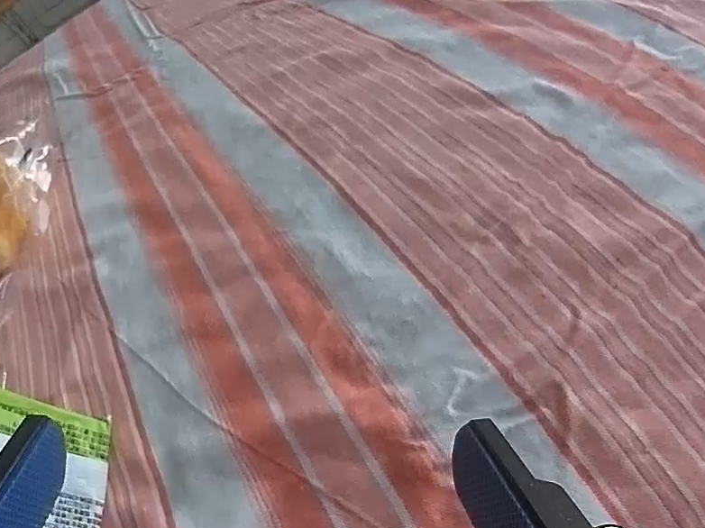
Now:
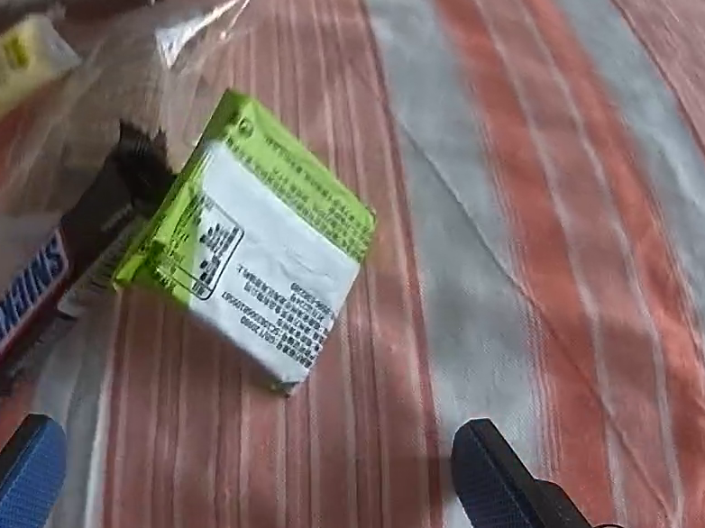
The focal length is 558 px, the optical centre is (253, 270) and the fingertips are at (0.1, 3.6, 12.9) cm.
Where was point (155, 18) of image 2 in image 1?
out of view
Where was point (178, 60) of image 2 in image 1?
out of view
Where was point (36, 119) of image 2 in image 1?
out of view
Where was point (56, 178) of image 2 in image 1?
out of view
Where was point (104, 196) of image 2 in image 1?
out of view
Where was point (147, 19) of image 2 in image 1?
out of view
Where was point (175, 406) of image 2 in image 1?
out of view
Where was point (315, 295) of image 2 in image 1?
[77, 493]
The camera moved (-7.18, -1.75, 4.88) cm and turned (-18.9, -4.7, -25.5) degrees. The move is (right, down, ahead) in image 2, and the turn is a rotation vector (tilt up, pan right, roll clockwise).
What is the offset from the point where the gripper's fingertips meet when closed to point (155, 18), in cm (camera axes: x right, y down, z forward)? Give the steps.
Same point in image 1: out of view, so can't triangulate
Estimated depth ≈ 18.5 cm
Right of the camera ≈ -3.5 cm
Down from the camera ≈ -9.1 cm
Offset = (right, down, depth) - fingertips = (-3.5, -9.1, 18.5) - (0.1, 3.6, 12.9) = (-3.6, -12.7, 5.6) cm
Would closing now pinch that exact spot? no
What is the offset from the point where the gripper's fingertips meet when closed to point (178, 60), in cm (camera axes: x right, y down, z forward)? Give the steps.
Same point in image 1: out of view, so can't triangulate
Estimated depth ≈ 16.8 cm
Right of the camera ≈ -2.4 cm
Down from the camera ≈ -6.7 cm
Offset = (right, down, depth) - fingertips = (-2.4, -6.7, 16.8) - (0.1, 3.6, 12.9) = (-2.5, -10.3, 3.9) cm
Would closing now pinch that exact spot? no
